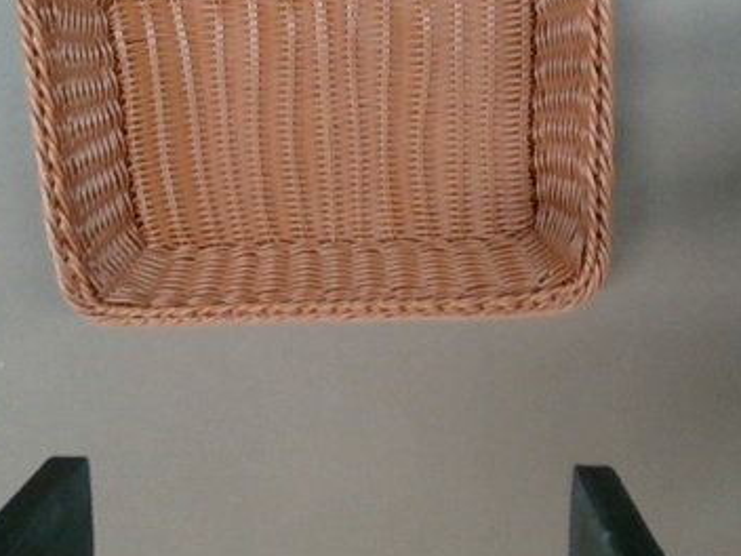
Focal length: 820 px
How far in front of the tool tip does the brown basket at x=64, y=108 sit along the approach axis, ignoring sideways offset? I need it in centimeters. 34.5 cm from the fingertips.
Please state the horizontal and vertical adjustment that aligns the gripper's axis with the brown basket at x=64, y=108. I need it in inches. Move the gripper 7.3 in left and 3.5 in up.
